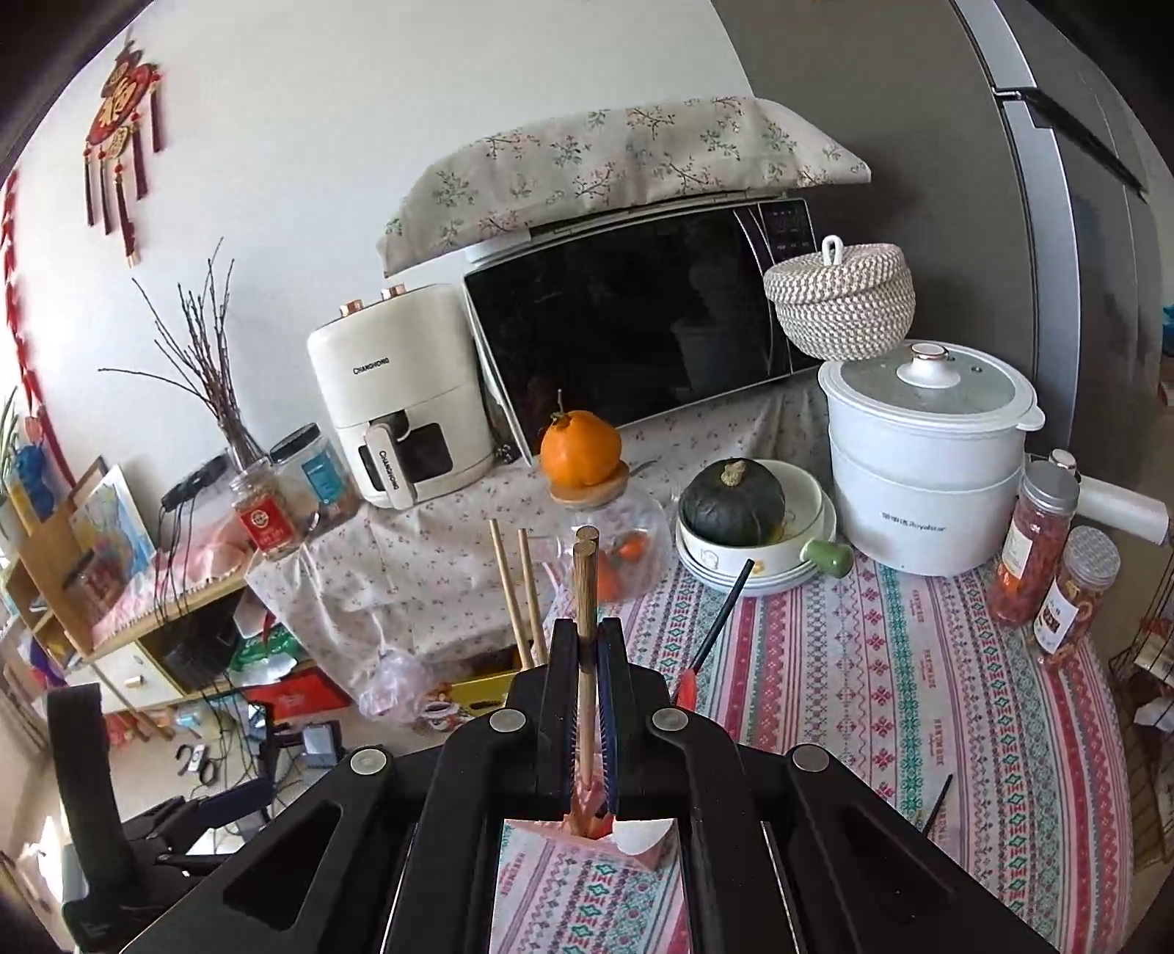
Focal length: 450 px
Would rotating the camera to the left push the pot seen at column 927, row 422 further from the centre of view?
yes
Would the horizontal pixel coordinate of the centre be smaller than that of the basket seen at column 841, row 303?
yes
